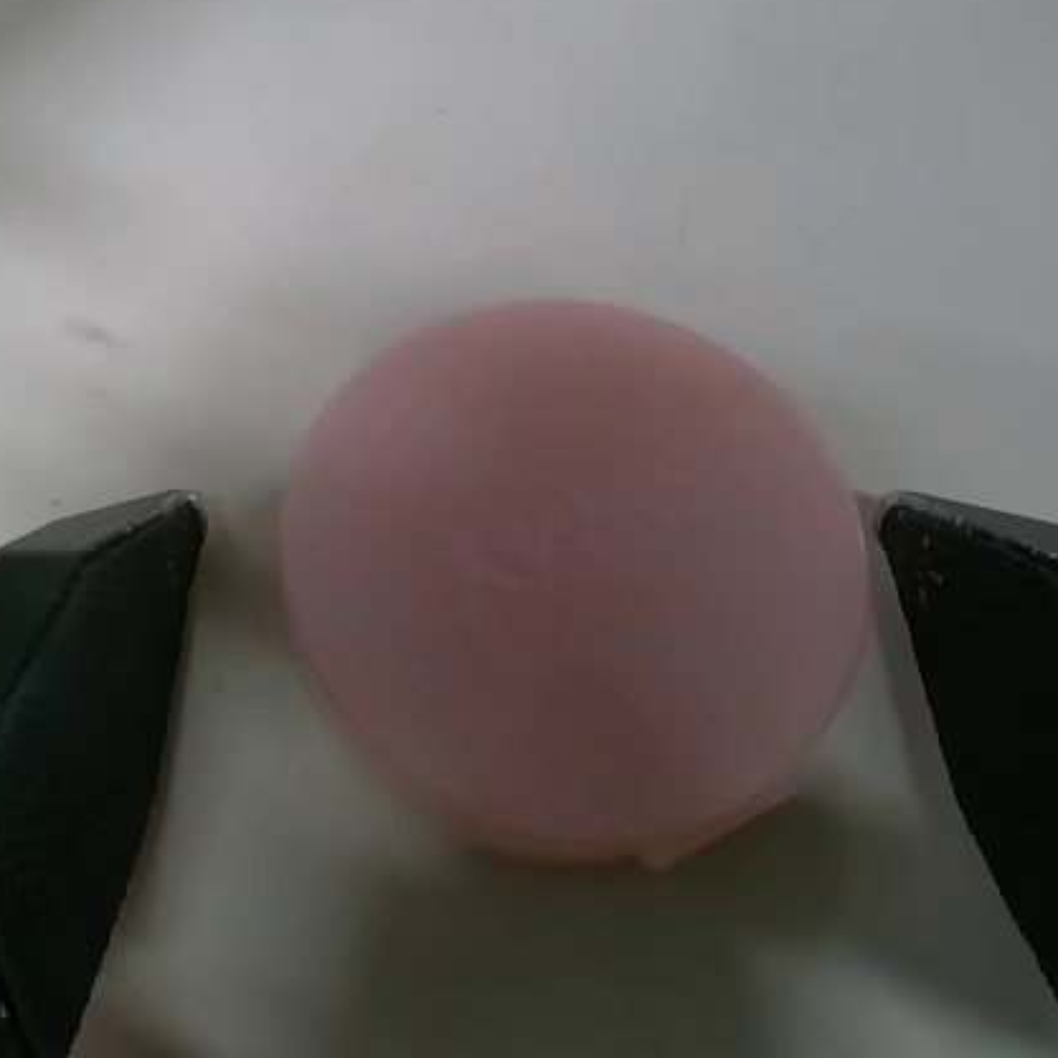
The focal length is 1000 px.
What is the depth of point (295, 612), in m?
0.083
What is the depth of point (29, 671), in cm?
6.3
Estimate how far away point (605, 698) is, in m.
0.080
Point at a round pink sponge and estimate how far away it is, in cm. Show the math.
Location: (572, 544)
Edges: (430, 330), (729, 828)
Size in pixels = √((729 - 430)² + (828 - 330)²) = 581 px
Physical size ≈ 5.1 cm
Depth = focal length · physical size / size in pixels = 1000 · 5.1 / 581 = 8.8 cm
